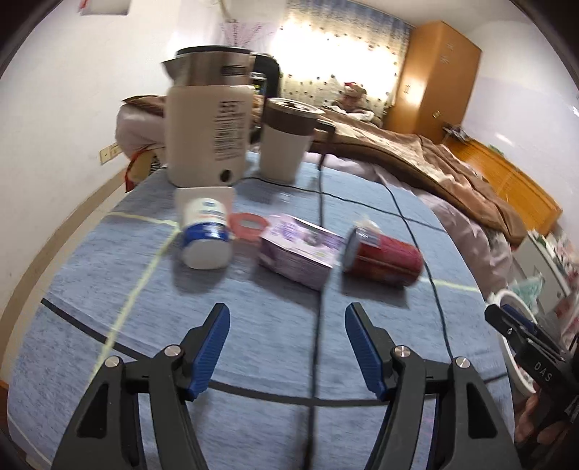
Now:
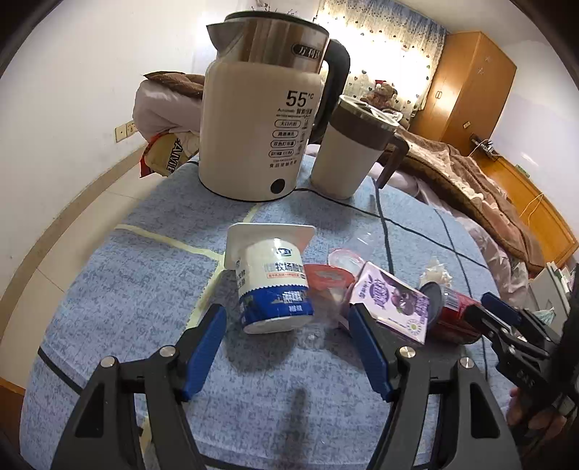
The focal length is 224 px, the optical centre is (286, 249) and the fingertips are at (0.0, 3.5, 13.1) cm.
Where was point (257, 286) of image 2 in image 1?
[188, 226]
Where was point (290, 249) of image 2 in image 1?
[213, 203]
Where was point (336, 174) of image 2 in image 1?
[276, 162]
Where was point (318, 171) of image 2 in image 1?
[263, 163]
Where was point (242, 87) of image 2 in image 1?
[188, 104]
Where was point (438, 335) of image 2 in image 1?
[366, 273]
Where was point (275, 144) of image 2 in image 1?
[217, 142]
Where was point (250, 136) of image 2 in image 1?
[198, 139]
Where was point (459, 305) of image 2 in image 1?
[379, 243]
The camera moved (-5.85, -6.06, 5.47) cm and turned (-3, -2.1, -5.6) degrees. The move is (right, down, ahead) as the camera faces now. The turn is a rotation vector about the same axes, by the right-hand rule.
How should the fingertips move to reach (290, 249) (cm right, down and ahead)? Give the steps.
Same point in image 1: (213, 203)
Lens distortion: too large to triangulate
Depth by eye ≈ 14.6 cm
Right of the camera = (x − centre x) × depth / focal length = (290 − 286) × 14.6 / 224 = 0.3 cm
Down from the camera = (y − centre y) × depth / focal length = (249 − 249) × 14.6 / 224 = 0.0 cm
Offset = (right, down, depth) − fingertips = (0.3, 0.0, 14.6) − (0.0, 3.5, 13.1) = (0.3, -3.5, 1.5) cm
Between the fingers? no
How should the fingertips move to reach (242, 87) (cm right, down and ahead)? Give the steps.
Same point in image 1: (188, 104)
Lens distortion: too large to triangulate
Depth by eye ≈ 16.4 cm
Right of the camera ≈ -4.1 cm
Down from the camera ≈ -15.0 cm
Offset = (right, down, depth) − fingertips = (-4.1, -15.0, 16.4) − (0.0, 3.5, 13.1) = (-4.1, -18.5, 3.3) cm
Between the fingers? no
